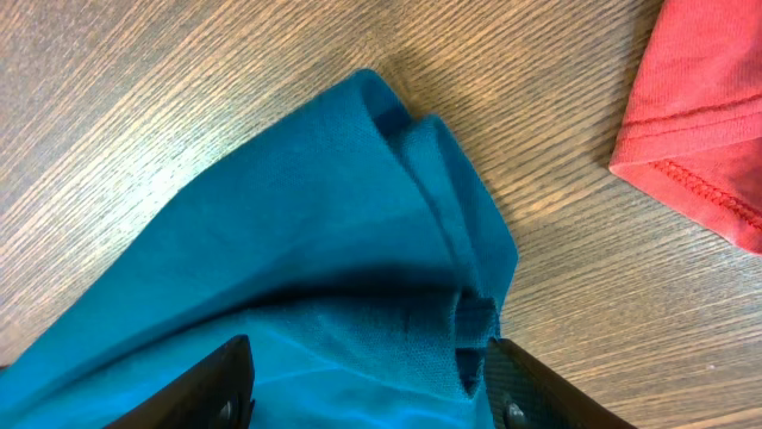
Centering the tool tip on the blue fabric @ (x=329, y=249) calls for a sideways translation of 2 centimeters to the left.
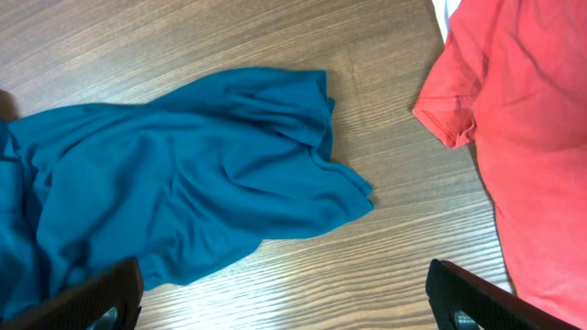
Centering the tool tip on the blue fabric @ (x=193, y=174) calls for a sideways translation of 13 centimeters to the left.
